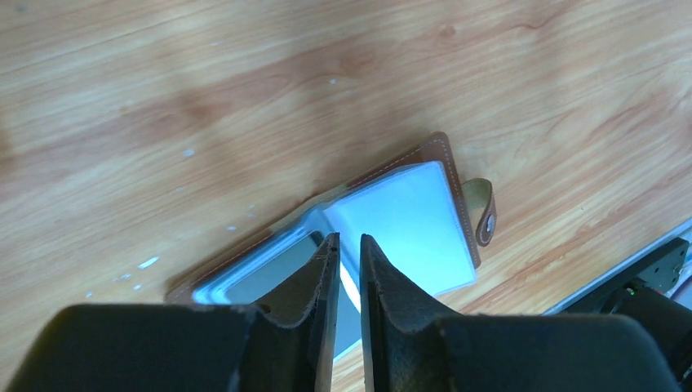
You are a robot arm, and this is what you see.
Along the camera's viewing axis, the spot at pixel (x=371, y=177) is 182 mm out.
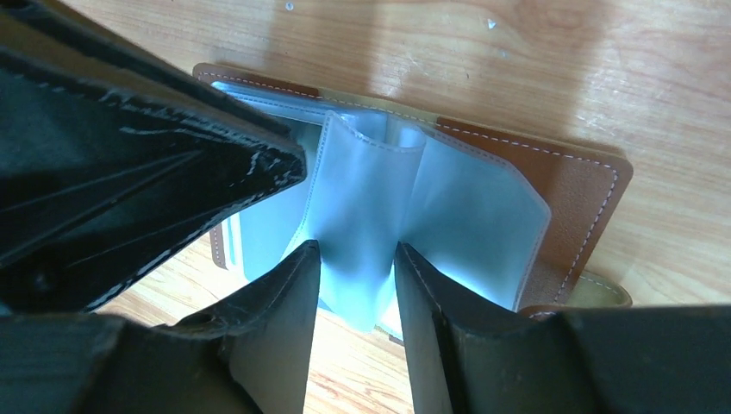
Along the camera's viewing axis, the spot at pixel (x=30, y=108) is 66 mm out.
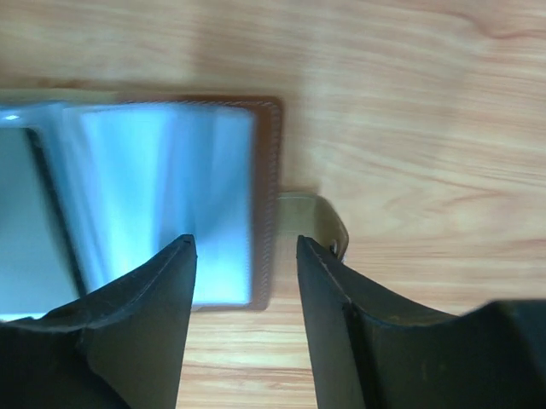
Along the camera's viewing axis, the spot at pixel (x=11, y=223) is 136 mm out.
